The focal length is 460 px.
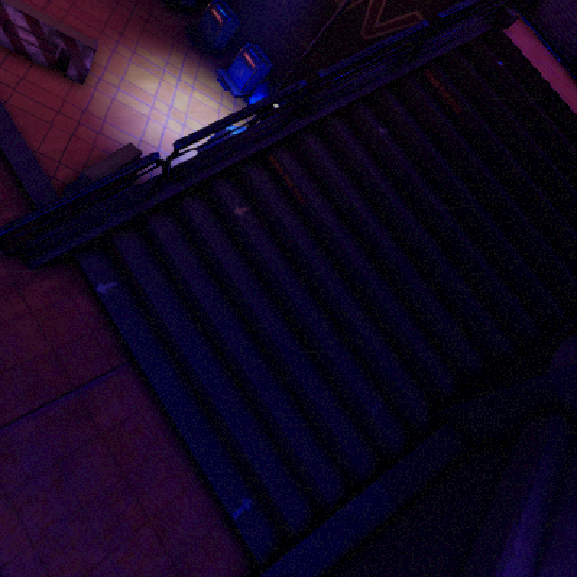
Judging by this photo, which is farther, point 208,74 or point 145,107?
point 208,74

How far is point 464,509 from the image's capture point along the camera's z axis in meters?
6.67

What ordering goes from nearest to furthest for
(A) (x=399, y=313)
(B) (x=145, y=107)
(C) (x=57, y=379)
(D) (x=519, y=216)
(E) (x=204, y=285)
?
1. (C) (x=57, y=379)
2. (E) (x=204, y=285)
3. (A) (x=399, y=313)
4. (D) (x=519, y=216)
5. (B) (x=145, y=107)

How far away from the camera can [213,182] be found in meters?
8.53

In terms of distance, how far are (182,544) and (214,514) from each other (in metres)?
0.68

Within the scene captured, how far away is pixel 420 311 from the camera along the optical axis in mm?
9035

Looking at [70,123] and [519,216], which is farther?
[519,216]

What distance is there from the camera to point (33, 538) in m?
5.65

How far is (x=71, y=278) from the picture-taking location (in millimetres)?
7583

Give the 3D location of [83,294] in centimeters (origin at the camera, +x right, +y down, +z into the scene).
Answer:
(-354, 9, 759)

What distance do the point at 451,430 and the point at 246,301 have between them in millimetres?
4092

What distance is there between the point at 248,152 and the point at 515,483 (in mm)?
6592

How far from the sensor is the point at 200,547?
6929mm

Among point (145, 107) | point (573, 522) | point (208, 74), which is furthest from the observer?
point (208, 74)

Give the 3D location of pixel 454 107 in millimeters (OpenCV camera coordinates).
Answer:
(3537, -3941, 10340)

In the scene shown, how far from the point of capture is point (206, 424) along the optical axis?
7.76m

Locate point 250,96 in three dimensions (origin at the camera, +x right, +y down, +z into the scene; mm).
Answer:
(-1212, -5922, 13942)

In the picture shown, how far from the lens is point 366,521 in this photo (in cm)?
754

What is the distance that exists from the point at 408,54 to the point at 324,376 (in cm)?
671

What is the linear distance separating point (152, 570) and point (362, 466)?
361 cm

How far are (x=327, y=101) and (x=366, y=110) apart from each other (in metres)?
1.00

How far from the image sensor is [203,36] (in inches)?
539

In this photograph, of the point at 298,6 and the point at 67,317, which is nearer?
the point at 67,317
